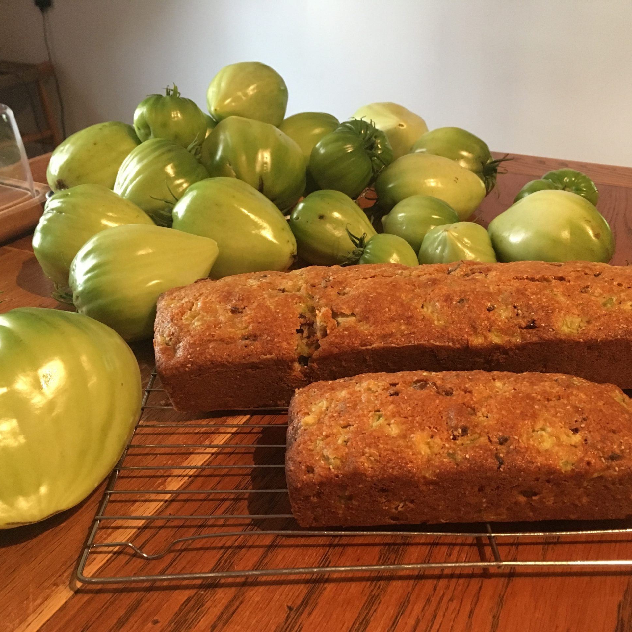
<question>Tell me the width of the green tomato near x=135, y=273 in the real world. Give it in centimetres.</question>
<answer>5.8</answer>
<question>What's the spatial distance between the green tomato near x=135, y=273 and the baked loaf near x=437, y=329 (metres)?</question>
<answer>0.157</answer>
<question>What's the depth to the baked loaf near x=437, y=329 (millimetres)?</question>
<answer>332</answer>
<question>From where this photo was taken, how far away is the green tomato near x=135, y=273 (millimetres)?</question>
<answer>359</answer>
